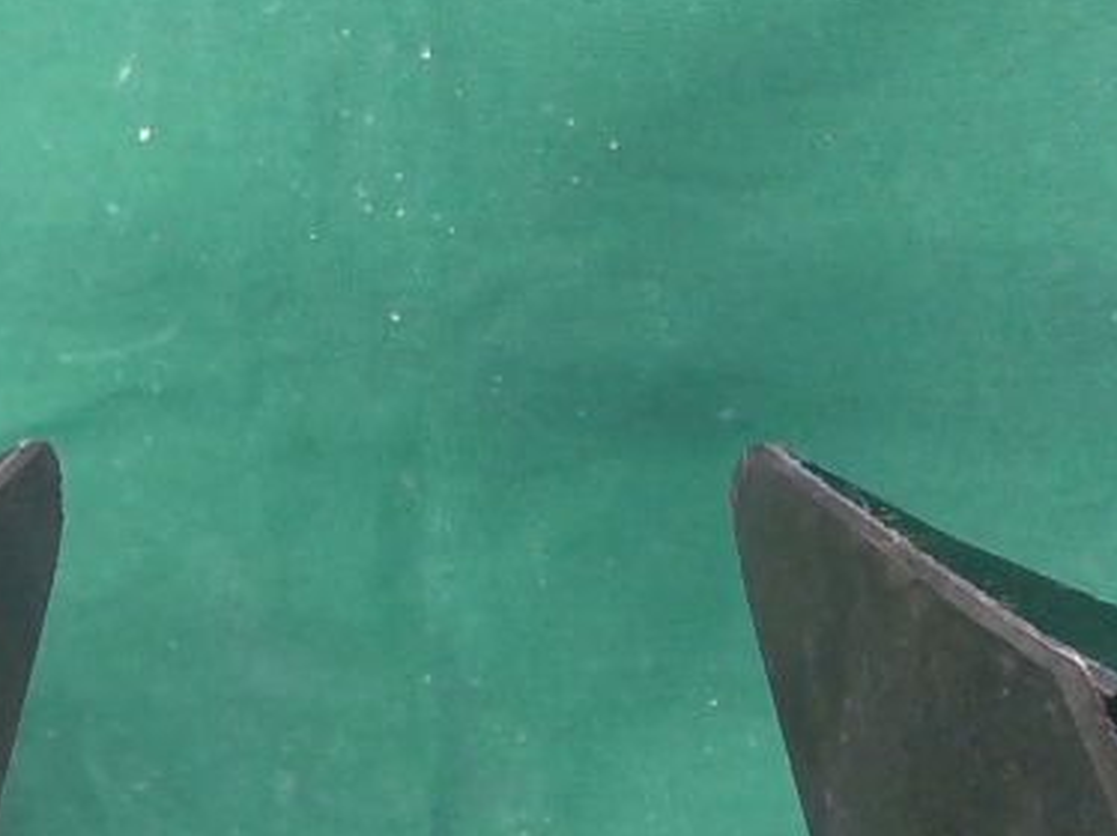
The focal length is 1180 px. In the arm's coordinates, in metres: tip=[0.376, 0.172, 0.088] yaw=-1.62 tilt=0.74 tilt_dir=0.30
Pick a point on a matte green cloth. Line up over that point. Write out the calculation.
Matte green cloth: pixel (464, 79)
Where the gripper would land: (519, 360)
Gap right in the picture ≈ -0.009 m
Gap up in the picture ≈ 0.051 m
Picture right, in the arm's axes = (cos(yaw), sin(yaw)) = (cos(-1.62), sin(-1.62)) = (-0.049, -0.999)
Picture up, in the arm's axes = (-sin(yaw), cos(yaw)) = (0.999, -0.049)
Move = gap right × picture right + gap up × picture up = -0.009 × (-0.049, -0.999) + 0.051 × (0.999, -0.049) = (0.051, 0.006) m
Goal = tip + move = (0.376, 0.172) + (0.051, 0.006) = (0.427, 0.178) m
Distance to move = √(0.051² + 0.006²) = 0.051 m
Already lined up (within 0.02 m)? 0.051 ≥ 0.02, so no
